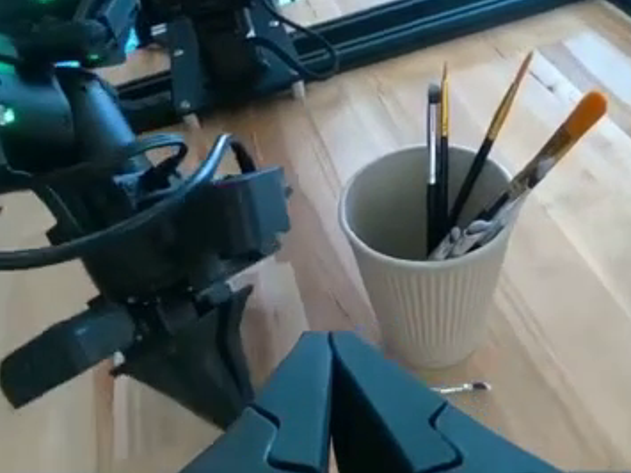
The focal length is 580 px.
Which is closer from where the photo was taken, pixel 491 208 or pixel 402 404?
pixel 402 404

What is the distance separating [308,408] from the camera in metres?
0.07

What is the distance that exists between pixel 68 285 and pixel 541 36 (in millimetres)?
479

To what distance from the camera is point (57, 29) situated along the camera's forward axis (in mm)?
239

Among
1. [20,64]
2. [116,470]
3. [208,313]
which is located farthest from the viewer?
[116,470]

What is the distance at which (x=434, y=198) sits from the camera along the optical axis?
0.30 m

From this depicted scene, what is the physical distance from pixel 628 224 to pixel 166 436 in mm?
323

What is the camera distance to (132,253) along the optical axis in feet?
0.85

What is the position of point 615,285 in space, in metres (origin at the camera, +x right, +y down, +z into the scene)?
(0.181, 0.030, 0.355)

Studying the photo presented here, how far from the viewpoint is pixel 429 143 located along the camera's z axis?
0.30 meters

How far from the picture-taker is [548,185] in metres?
0.42

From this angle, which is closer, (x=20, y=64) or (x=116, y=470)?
(x=20, y=64)

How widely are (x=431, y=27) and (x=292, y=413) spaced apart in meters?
0.56

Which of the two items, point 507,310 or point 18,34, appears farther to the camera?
point 507,310

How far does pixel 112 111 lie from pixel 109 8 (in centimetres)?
5.0

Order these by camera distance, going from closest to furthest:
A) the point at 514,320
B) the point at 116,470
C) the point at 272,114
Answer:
1. the point at 116,470
2. the point at 514,320
3. the point at 272,114

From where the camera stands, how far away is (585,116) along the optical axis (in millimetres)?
220

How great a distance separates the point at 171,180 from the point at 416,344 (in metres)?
0.16

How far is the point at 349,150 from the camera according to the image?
488 mm

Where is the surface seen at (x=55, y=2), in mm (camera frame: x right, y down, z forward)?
(-116, -104, 250)

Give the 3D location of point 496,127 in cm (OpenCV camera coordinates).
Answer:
(8.5, -5.1, 27.7)

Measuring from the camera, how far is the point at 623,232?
382mm

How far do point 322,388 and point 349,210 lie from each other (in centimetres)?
21.5
